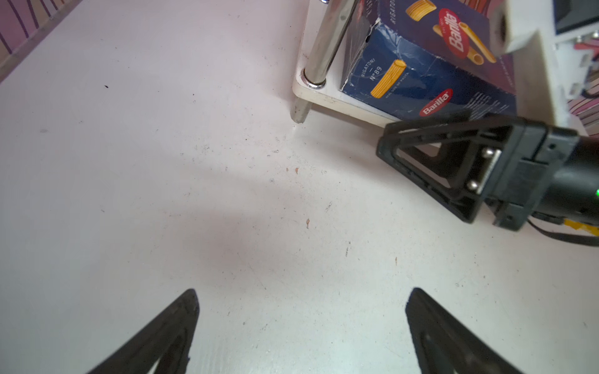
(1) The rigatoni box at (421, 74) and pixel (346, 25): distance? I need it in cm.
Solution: approx 8.7 centimeters
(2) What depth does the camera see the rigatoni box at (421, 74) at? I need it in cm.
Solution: The depth is 20.7 centimeters.
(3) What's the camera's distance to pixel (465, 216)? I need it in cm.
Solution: Estimated at 14.6 centimeters.
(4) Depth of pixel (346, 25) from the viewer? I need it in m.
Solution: It's about 0.184 meters away.
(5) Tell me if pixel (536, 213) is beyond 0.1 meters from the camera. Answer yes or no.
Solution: Yes
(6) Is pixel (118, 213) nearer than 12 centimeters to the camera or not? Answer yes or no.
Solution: No
